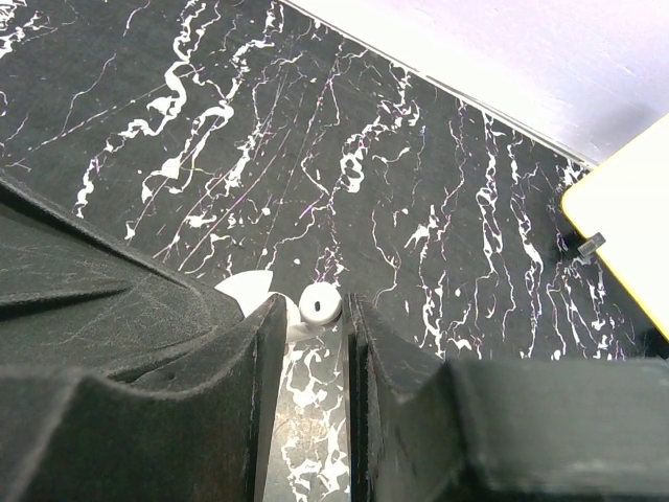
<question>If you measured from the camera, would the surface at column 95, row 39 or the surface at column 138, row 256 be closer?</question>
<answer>the surface at column 138, row 256</answer>
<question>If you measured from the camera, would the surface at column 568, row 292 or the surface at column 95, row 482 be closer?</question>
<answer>the surface at column 95, row 482</answer>
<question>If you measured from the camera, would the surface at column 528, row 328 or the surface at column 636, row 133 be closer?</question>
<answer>the surface at column 528, row 328</answer>
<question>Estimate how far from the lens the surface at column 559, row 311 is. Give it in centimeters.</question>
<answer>about 42.3 centimeters</answer>
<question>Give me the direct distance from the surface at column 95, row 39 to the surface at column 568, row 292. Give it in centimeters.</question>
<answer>about 51.0 centimeters</answer>
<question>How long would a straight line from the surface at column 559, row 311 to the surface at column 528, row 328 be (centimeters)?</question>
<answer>about 5.4 centimeters</answer>
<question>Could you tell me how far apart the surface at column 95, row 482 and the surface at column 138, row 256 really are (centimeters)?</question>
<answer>about 9.2 centimeters</answer>
